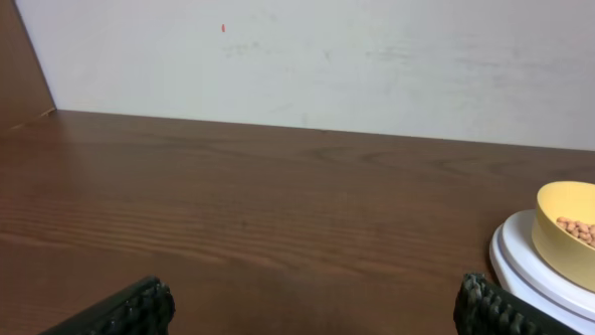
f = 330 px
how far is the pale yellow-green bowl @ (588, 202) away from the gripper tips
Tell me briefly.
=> Close to 36.0 cm.
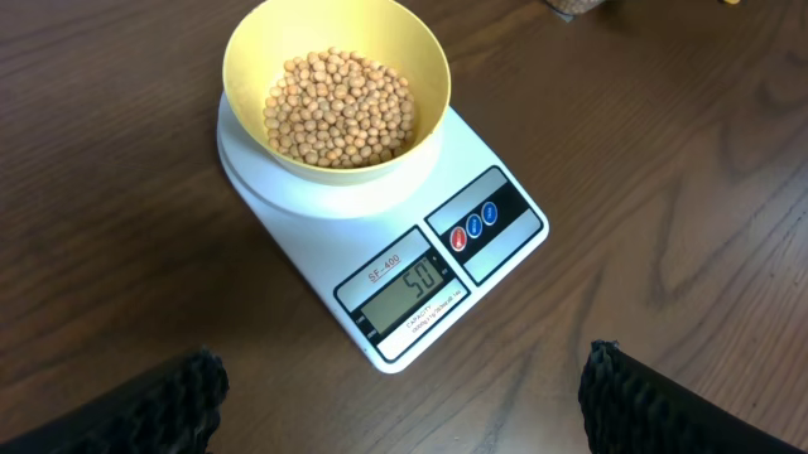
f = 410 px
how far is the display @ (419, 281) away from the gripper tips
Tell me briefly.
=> Close to 15.9 cm.
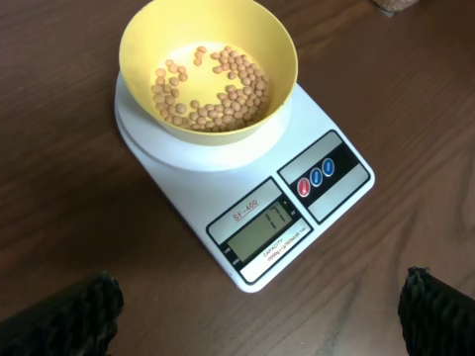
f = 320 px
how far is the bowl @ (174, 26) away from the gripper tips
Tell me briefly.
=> Close to 22.0 cm.
